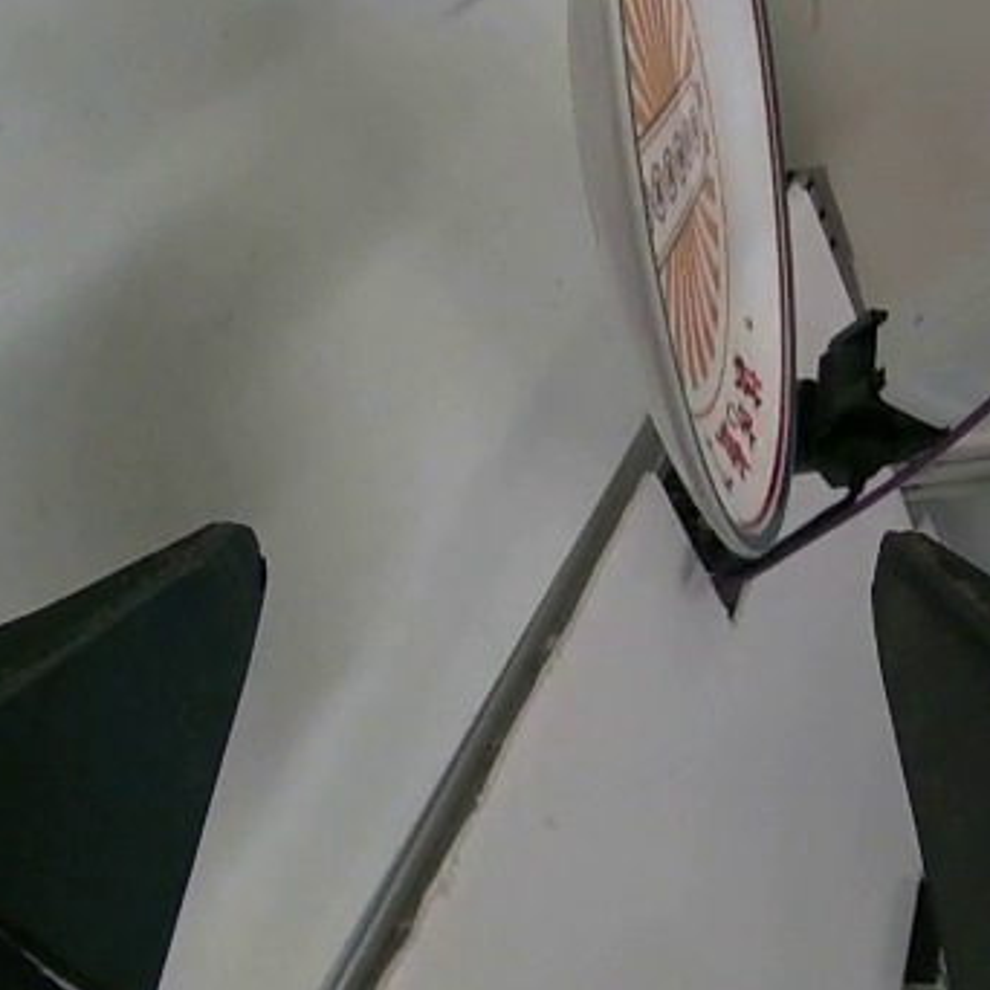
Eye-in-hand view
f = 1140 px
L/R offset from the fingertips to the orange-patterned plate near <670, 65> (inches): right: 0.8
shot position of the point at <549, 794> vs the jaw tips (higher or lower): lower
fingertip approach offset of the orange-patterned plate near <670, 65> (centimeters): 13.7
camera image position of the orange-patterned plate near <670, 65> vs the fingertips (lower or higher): higher
